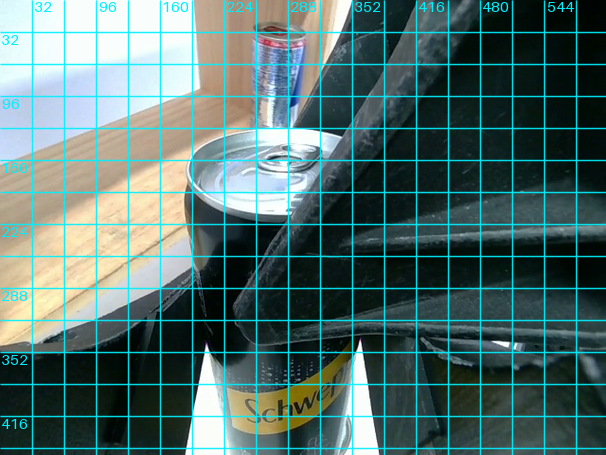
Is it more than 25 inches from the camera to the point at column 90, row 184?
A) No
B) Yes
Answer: A) No
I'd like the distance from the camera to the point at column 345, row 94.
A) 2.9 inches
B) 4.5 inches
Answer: B) 4.5 inches
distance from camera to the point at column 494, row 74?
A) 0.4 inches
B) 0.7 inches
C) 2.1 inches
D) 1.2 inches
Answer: C) 2.1 inches
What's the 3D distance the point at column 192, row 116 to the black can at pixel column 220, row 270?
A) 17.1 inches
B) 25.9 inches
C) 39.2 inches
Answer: A) 17.1 inches
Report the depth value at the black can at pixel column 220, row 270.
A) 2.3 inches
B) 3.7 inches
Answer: B) 3.7 inches
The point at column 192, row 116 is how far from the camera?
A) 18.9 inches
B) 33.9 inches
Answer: A) 18.9 inches
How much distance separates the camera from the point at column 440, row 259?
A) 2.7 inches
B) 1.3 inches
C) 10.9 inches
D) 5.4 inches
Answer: A) 2.7 inches
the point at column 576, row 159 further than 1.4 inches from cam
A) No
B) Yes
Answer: B) Yes
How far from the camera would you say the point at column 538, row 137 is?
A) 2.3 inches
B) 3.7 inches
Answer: A) 2.3 inches
